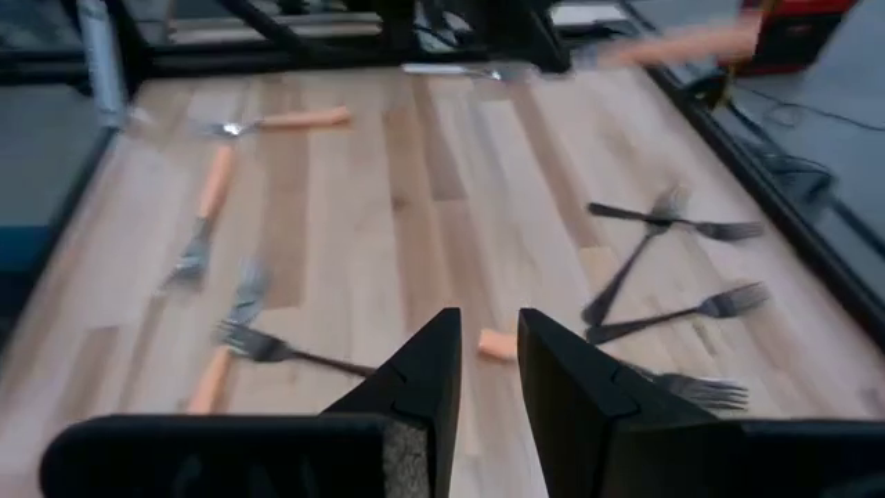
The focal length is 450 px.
How far does the TCP still need to travel forward to reach the level of the fork at (726,305) in cm? No need to be exact. The fork at (726,305) lies ahead of the gripper tips, along the gripper axis, by 27 cm.
Should the hand be moved left or right to match up with the fork at (726,305)? The fork at (726,305) is positioned to the gripper's right.
